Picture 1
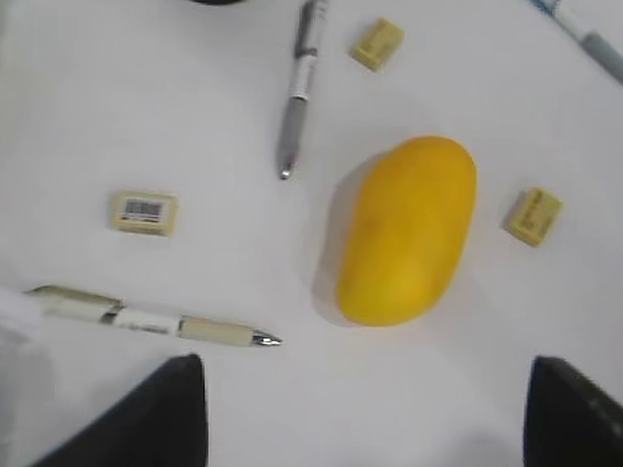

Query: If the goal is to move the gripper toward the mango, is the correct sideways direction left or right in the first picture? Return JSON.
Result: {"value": "right"}
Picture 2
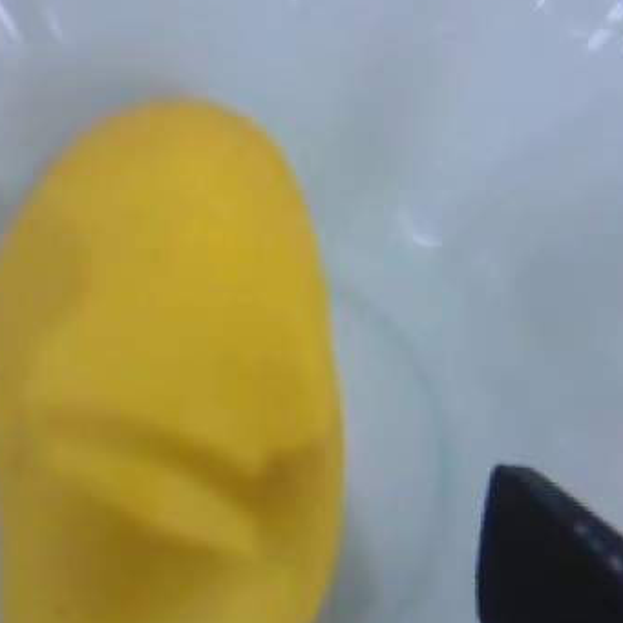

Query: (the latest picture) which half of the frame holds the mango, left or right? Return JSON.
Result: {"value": "left"}
